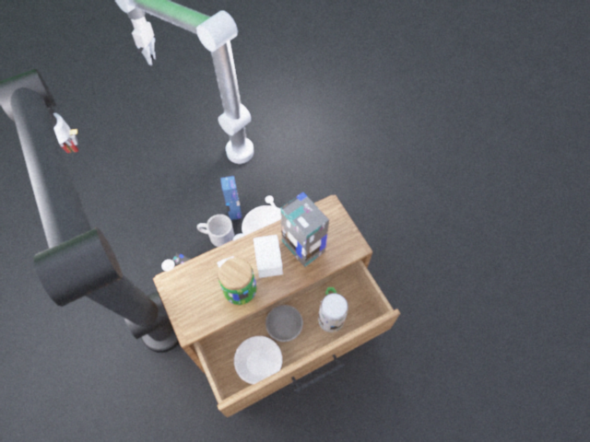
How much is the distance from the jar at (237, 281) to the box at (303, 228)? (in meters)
0.18
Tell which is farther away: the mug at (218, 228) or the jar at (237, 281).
mug
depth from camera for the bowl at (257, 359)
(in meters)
1.21
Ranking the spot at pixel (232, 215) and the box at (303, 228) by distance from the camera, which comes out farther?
spot at pixel (232, 215)
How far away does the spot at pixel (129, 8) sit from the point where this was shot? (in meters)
1.49
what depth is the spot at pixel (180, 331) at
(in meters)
1.10
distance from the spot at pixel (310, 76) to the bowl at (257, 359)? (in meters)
1.14
